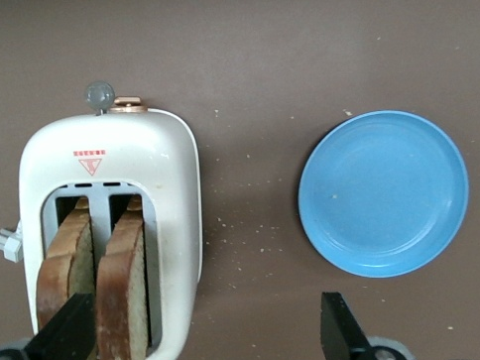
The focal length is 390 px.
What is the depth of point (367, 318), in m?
0.491
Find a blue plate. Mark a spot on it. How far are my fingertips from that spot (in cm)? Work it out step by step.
Where the fingertips would meet: pixel (209, 300), depth: about 16.4 cm
Blue plate: pixel (385, 192), depth: about 46.3 cm
Forward = object depth - fingertip depth = 46.3 - 16.4 = 29.9 cm
Right of the fingertips: about 19.4 cm
Down from the fingertips: about -1.7 cm
Total distance = sqrt(forward^2 + right^2 + down^2) = sqrt(29.9^2 + 19.4^2 + (-1.7)^2) = 35.7 cm
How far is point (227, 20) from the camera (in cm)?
43.8
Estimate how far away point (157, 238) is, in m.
0.303
